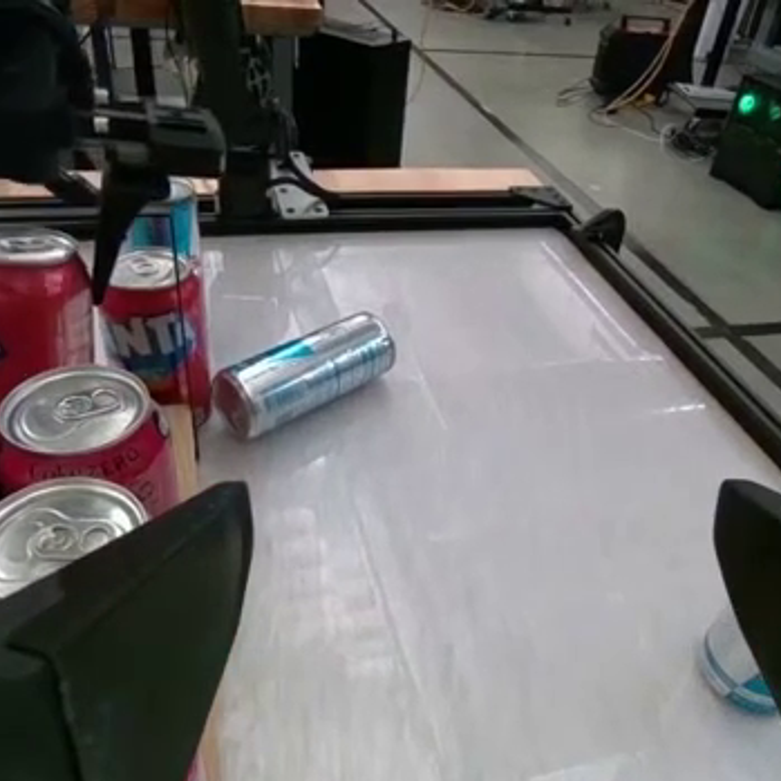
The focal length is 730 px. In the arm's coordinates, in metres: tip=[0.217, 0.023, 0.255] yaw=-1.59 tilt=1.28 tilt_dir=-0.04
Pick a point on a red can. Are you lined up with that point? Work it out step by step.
Red can: pixel (79, 417)
Spot straight below the gripper: below the picture
Error right in the picture ≈ -0.130 m
Error up in the picture ≈ 0.137 m
Picture right, in the arm's axes = (cos(yaw), sin(yaw)) = (cos(-1.59), sin(-1.59)) = (-0.019, -1.000)
Picture up, in the arm's axes = (-sin(yaw), cos(yaw)) = (1.000, -0.019)
Move = error right × picture right + error up × picture up = -0.130 × (-0.019, -1.000) + 0.137 × (1.000, -0.019) = (0.139, 0.127) m
Target = tip + move = (0.217, 0.023) + (0.139, 0.127) = (0.356, 0.150) m
Distance to move = √(0.139² + 0.127²) = 0.188 m
Lined up (within 0.02 m)? 0.188 ≥ 0.02, so no
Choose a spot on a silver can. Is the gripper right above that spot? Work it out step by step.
Silver can: pixel (274, 388)
Spot straight below the gripper: below the picture
Error right in the picture ≈ -0.092 m
Error up in the picture ≈ 0.323 m
Picture right, in the arm's axes = (cos(yaw), sin(yaw)) = (cos(-1.59), sin(-1.59)) = (-0.019, -1.000)
Picture up, in the arm's axes = (-sin(yaw), cos(yaw)) = (1.000, -0.019)
Move = error right × picture right + error up × picture up = -0.092 × (-0.019, -1.000) + 0.323 × (1.000, -0.019) = (0.325, 0.086) m
Target = tip + move = (0.217, 0.023) + (0.325, 0.086) = (0.542, 0.109) m
Distance to move = √(0.325² + 0.086²) = 0.336 m
Lined up (within 0.02 m)? 0.336 ≥ 0.02, so no
